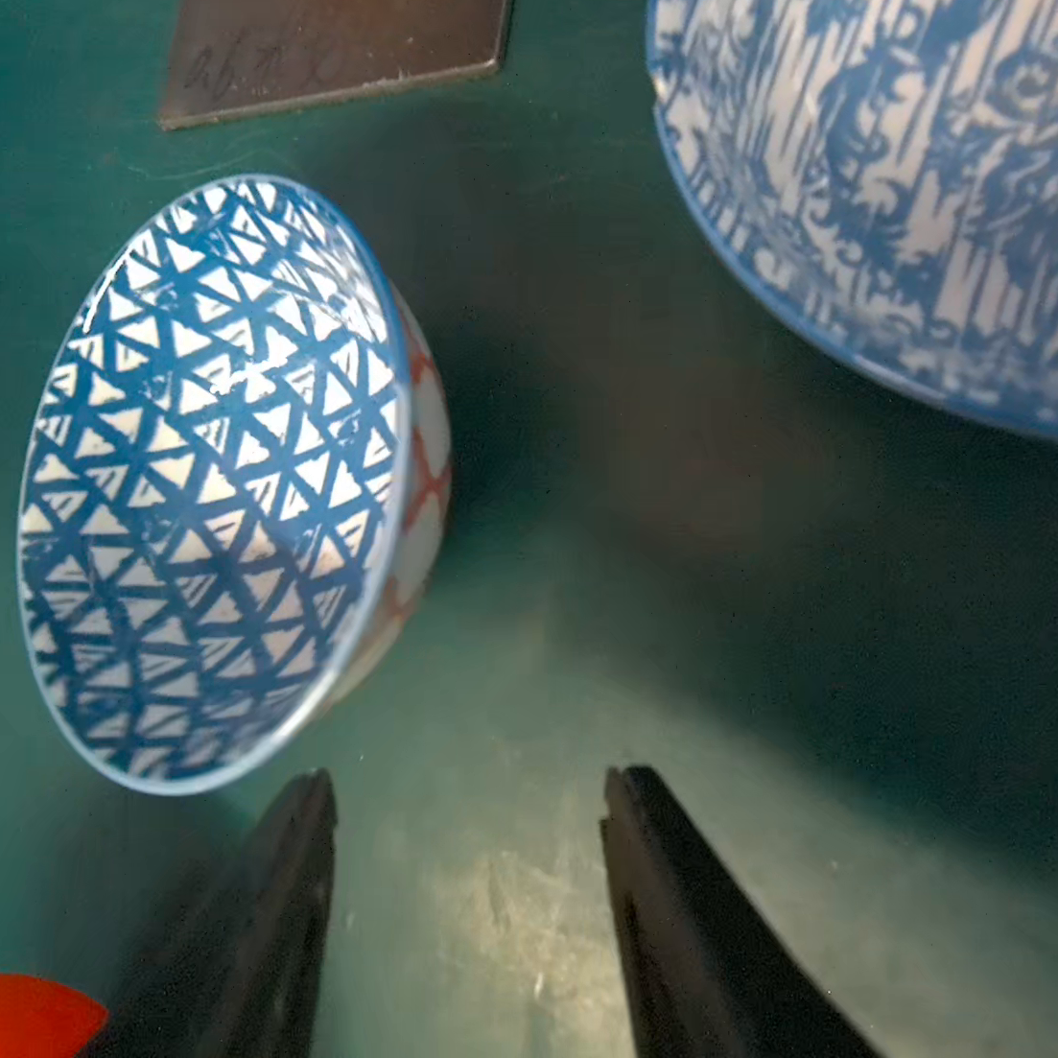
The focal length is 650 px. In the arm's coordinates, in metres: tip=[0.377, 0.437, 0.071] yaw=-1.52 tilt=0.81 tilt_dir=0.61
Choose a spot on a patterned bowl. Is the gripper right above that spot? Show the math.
Patterned bowl: at (235, 484)
Spot straight below the gripper: (600, 754)
Gap right in the image ≈ -0.085 m
Gap up in the image ≈ 0.058 m
Image right, in the arm's axes = (cos(yaw), sin(yaw)) = (cos(-1.52), sin(-1.52)) = (0.051, -0.999)
Image up, in the arm's axes = (-sin(yaw), cos(yaw)) = (0.999, 0.051)
Move = gap right × image right + gap up × image up = -0.085 × (0.051, -0.999) + 0.058 × (0.999, 0.051) = (0.054, 0.088) m
Goal = tip + move = (0.377, 0.437) + (0.054, 0.088) = (0.431, 0.525) m
Length of the move = √(0.054² + 0.088²) = 0.103 m
Lined up (within 0.02 m)? 0.103 ≥ 0.02, so no
